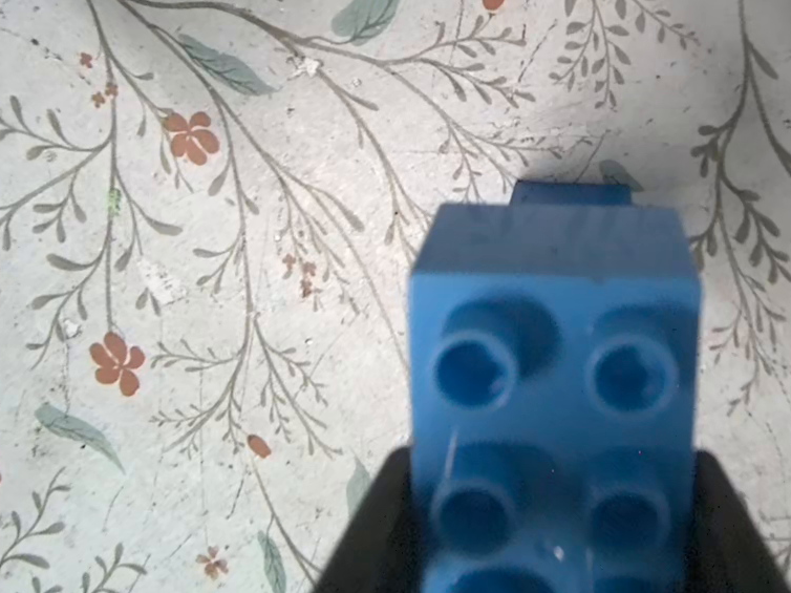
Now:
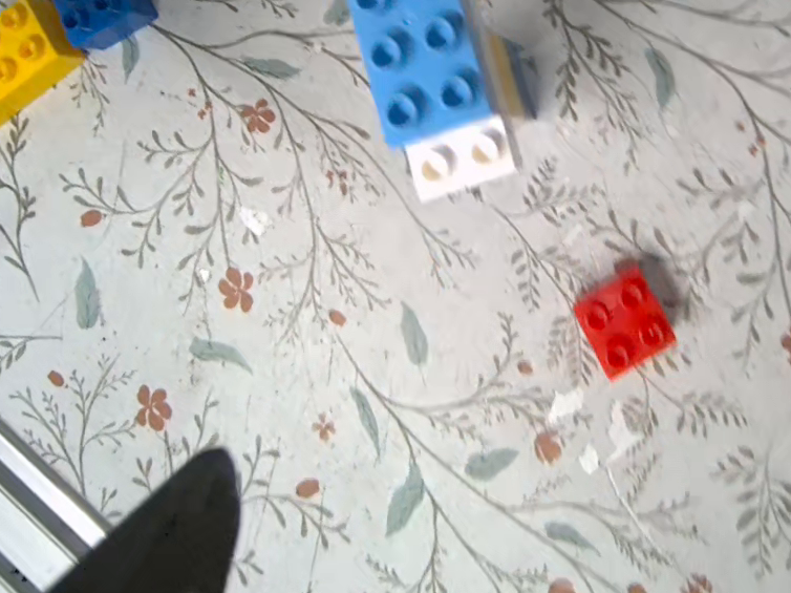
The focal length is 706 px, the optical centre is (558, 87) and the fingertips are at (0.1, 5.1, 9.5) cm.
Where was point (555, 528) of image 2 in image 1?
out of view
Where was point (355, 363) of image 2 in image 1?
[271, 506]
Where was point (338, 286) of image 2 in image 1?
[269, 408]
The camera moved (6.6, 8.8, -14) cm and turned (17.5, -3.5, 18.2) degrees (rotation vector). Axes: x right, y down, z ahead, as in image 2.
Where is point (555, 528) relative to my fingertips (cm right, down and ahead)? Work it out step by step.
In image 1: out of view, so can't triangulate
Depth: about 30.2 cm
Right of the camera: about -0.1 cm
Down from the camera: about 17.6 cm
From the fingertips = (right, down, depth) - fingertips = (-0.1, 17.6, 30.2) - (0.1, 5.1, 9.5) = (-0.2, 12.5, 20.7) cm
If I closed now, would that point be between the fingertips? no
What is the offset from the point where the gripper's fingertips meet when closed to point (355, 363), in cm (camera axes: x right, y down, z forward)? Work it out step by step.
In image 1: (271, 506)
Lens distortion: small
Without the rotation = (271, 506) rotated by (-17.5, 3.5, -18.2) degrees = (465, 953)
Disparity in y = 953 - 363 = 590 px
Pixels from centre = 953 - 87 = 866 px
Depth = (focal length * move down - pixels from centre * move ahead) / disparity = (706 * 8.8 - 866 * (-14)) / 590 = (6212.8 - (-12124)) / 590 = 18336.8 / 590 = 31.1 cm
Right of the camera: about -8.9 cm
Down from the camera: about 11.3 cm
From the fingertips = (right, down, depth) - fingertips = (-8.9, 11.3, 31.1) - (0.1, 5.1, 9.5) = (-9.0, 6.2, 21.6) cm
If I closed now, would that point be between the fingertips? no
